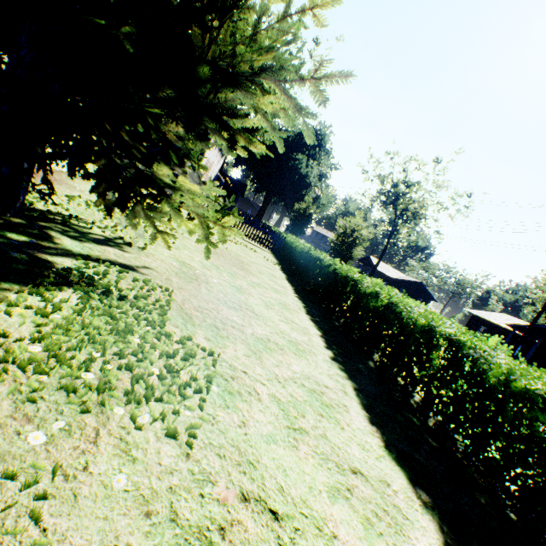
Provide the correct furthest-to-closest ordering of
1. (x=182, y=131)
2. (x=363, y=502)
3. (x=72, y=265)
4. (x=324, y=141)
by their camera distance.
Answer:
1. (x=324, y=141)
2. (x=182, y=131)
3. (x=72, y=265)
4. (x=363, y=502)

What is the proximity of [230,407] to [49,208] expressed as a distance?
5.58 m

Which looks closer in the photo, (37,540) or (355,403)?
(37,540)

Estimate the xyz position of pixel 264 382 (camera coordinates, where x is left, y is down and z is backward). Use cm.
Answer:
(10, 141, -351)

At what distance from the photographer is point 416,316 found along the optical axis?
18.2 feet

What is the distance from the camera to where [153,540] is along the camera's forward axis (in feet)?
4.85

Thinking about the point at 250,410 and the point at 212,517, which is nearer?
the point at 212,517

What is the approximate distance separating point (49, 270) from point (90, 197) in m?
5.86

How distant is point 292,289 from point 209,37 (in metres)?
8.52

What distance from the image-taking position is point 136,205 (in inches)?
168

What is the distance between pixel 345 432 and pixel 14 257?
15.0ft

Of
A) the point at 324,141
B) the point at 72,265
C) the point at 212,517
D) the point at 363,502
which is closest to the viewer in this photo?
the point at 212,517

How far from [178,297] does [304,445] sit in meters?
2.99

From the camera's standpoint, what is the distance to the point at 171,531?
5.11 feet

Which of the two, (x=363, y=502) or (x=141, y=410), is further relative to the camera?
(x=363, y=502)

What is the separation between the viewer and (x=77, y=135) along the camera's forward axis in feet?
19.4

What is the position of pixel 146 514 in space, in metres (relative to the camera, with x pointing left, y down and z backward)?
(0.73, 1.39, -1.57)

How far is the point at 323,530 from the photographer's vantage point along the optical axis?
203 centimetres

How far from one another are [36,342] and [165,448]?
141 centimetres

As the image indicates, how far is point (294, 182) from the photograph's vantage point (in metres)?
61.7

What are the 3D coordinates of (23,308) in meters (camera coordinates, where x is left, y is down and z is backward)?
(2.37, 0.34, -2.59)

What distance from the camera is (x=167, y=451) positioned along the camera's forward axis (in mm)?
1987

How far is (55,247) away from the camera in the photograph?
405cm
